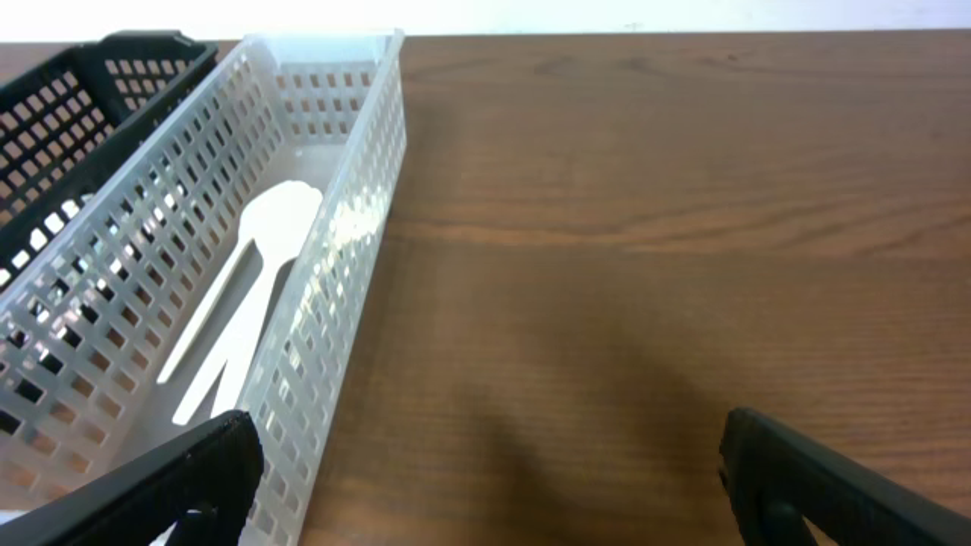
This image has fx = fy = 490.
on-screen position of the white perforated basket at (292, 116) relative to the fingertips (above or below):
above
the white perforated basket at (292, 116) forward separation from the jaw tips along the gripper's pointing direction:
33.6 cm
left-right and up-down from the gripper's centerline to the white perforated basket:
15.4 cm left / 2.1 cm up
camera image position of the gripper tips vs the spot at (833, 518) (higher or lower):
higher
